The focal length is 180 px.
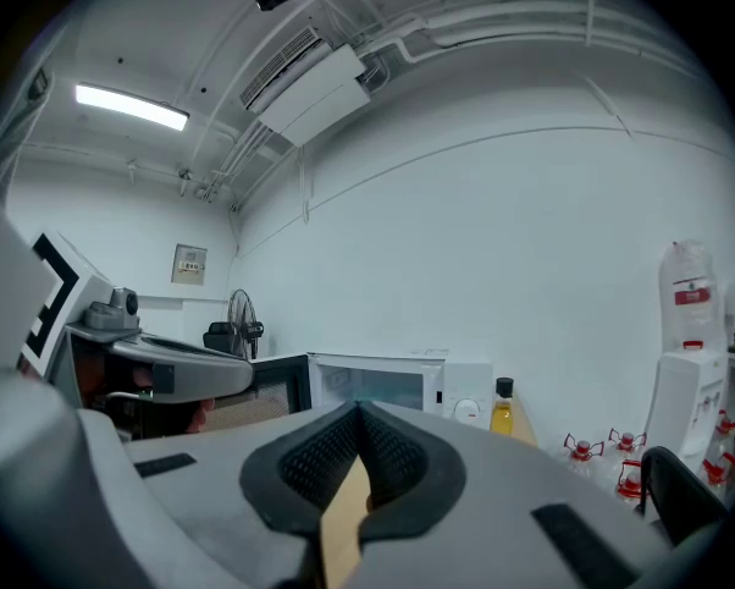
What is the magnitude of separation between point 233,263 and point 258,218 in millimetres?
806

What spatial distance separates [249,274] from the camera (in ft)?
6.75

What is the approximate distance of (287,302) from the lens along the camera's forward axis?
159.8cm

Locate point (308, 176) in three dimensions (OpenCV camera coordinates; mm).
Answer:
(-582, -1186, 1635)

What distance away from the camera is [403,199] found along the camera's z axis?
1.08 m

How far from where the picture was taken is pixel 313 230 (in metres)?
1.50

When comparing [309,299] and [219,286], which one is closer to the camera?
[309,299]

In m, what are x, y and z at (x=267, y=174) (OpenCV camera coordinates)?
(-1.243, -1.544, 1.951)

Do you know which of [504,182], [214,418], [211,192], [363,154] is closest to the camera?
[214,418]

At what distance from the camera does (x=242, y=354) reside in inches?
56.70

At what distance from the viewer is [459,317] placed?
0.84 m

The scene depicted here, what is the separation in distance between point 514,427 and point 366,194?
1453 millimetres

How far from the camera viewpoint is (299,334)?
146.7 centimetres

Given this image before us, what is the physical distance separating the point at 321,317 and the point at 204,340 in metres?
1.90

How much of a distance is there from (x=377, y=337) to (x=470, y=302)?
21.56 inches

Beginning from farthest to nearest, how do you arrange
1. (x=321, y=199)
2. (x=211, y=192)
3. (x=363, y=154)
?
(x=211, y=192) → (x=321, y=199) → (x=363, y=154)

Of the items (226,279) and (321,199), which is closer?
(321,199)

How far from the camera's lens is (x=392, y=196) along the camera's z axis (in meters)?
1.13

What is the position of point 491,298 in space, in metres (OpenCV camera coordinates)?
(0.580, 0.014, 0.774)

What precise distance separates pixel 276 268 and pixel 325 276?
0.72m

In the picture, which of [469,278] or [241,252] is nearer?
[469,278]

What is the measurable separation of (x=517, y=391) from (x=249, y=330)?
189.2cm

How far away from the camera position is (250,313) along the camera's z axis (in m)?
1.29
